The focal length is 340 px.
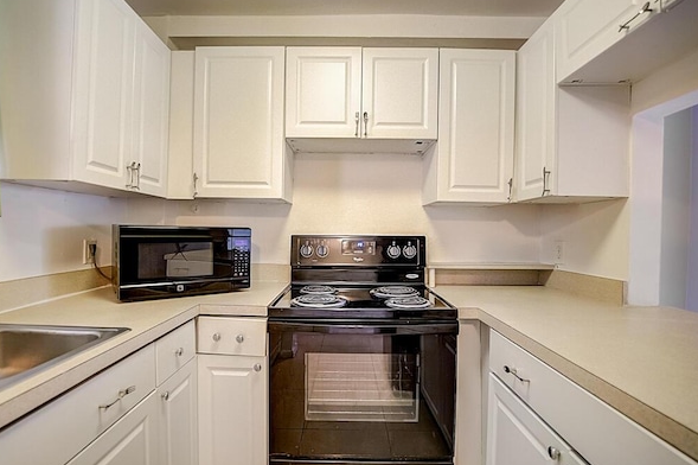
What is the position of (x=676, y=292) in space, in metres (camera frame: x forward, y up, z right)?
(2.08, -0.36, 1.96)

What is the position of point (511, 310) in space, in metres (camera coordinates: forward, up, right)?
(1.37, -0.31, 0.65)

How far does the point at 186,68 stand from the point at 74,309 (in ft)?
4.08

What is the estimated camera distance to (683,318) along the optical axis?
4.05ft

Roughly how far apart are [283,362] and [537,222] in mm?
1656

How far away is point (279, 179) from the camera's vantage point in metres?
1.72

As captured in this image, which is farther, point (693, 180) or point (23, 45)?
point (693, 180)

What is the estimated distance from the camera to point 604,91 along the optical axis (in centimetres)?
145

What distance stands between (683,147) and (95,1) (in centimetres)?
301

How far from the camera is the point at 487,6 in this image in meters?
1.83

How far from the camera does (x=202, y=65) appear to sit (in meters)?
1.73

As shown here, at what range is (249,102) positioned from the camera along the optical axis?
171 cm

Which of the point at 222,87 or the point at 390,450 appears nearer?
the point at 390,450

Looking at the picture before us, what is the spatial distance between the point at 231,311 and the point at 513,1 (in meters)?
2.05

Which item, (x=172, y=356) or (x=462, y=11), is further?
(x=462, y=11)

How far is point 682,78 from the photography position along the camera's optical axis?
123 centimetres

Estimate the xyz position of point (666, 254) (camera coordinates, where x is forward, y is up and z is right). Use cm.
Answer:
(191, -12, 174)

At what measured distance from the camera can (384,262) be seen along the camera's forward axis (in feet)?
6.30

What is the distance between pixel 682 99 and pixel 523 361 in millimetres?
1099

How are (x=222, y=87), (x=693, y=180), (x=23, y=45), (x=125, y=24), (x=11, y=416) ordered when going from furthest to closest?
(x=693, y=180)
(x=222, y=87)
(x=125, y=24)
(x=23, y=45)
(x=11, y=416)

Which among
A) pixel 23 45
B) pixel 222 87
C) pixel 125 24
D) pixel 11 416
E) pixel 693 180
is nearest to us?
pixel 11 416

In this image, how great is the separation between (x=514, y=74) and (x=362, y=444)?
73.6 inches

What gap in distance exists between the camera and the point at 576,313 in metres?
1.30
